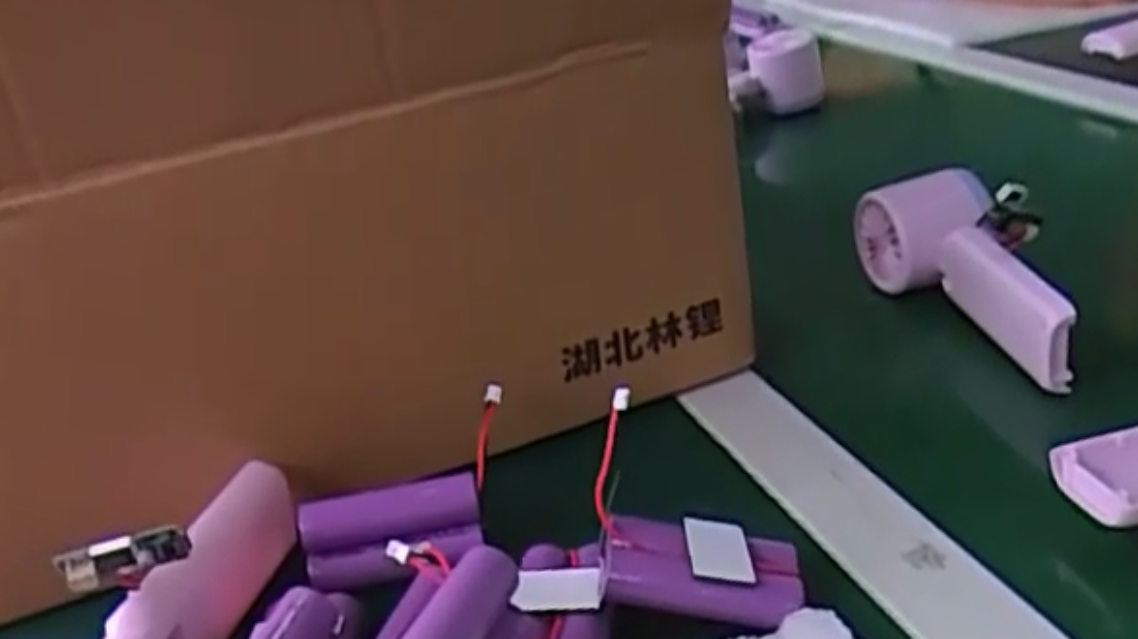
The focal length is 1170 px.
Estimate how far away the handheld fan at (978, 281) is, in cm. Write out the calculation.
Opposite edges: (863, 194), (1075, 322)
True size ≈ 12.1 cm
Size in pixels = √((1075 − 863)² + (322 − 194)²) = 248 px
Depth = focal length × true size ÷ size in pixels = 1170 × 12.1 ÷ 248 = 57.1 cm
